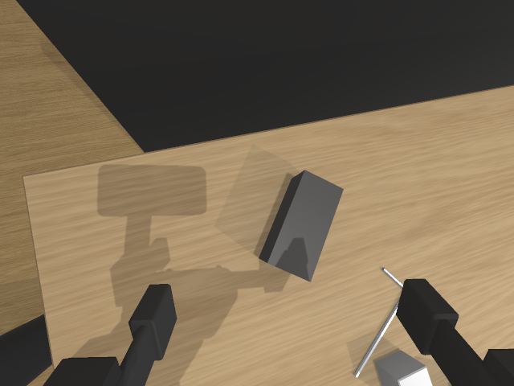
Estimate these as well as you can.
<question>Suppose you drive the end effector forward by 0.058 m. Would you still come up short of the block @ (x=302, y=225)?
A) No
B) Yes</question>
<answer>B)</answer>
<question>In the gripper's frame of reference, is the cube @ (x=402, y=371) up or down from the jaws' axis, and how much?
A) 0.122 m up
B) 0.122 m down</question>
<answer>B)</answer>
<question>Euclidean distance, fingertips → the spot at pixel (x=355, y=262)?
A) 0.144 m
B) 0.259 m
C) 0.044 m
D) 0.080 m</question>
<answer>A)</answer>
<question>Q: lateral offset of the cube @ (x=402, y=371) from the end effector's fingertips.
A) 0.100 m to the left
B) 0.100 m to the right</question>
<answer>B)</answer>
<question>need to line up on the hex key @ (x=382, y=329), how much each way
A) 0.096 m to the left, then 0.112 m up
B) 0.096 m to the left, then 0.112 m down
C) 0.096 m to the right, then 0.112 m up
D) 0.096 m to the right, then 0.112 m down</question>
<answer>D)</answer>
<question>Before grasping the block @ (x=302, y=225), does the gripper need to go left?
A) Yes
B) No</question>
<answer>B)</answer>
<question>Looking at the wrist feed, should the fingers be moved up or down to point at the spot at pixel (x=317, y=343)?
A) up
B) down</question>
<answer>B)</answer>
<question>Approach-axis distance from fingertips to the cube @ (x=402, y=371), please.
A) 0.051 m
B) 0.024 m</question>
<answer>A)</answer>
